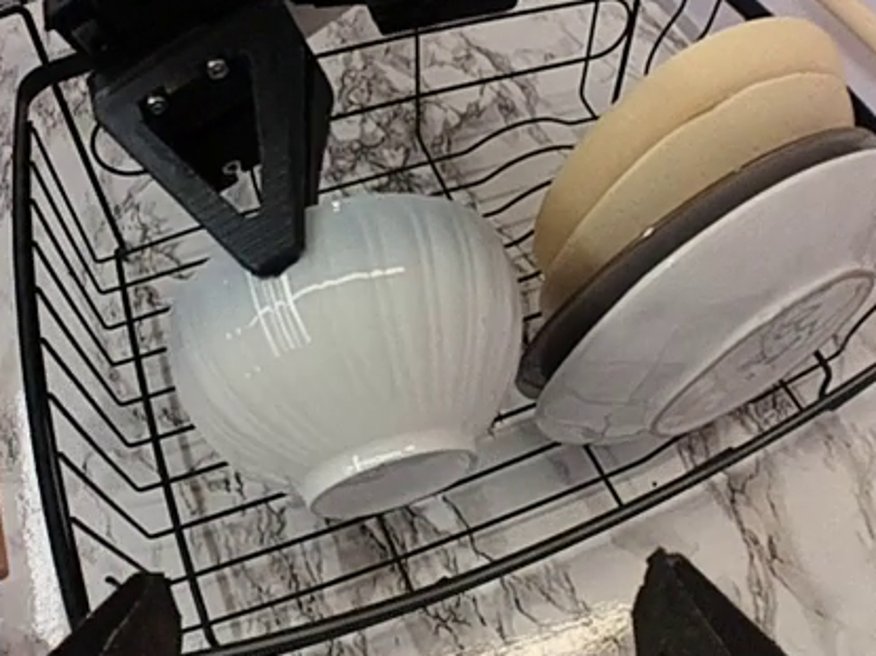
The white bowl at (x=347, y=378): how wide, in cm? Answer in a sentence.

The true width of the white bowl at (x=347, y=378) is 10.4 centimeters.

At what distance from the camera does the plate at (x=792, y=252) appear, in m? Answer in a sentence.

The estimated depth of the plate at (x=792, y=252) from the camera is 0.238 meters.

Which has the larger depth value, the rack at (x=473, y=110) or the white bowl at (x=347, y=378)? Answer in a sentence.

Of the two, the rack at (x=473, y=110) and the white bowl at (x=347, y=378), the farther is the rack.

